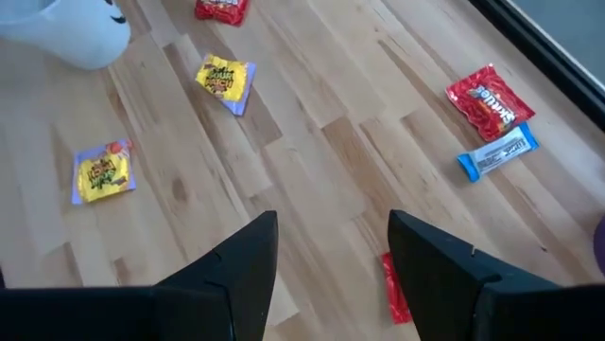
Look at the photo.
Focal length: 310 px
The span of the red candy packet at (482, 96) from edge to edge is eighty-three millimetres.
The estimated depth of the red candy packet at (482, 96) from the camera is three hundred seventy-three millimetres.
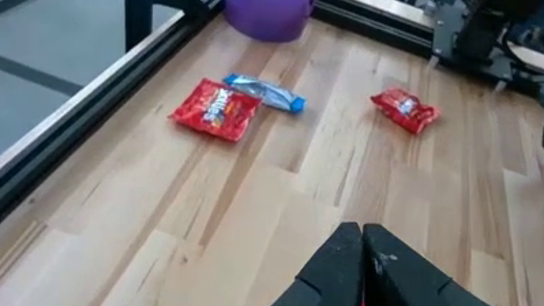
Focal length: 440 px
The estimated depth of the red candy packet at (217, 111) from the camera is four hundred forty-six millimetres.
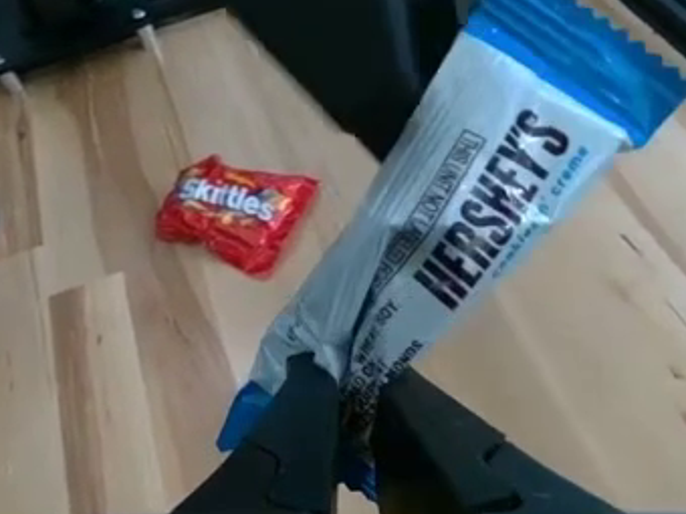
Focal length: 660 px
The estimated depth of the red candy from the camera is three hundred sixty-five millimetres.
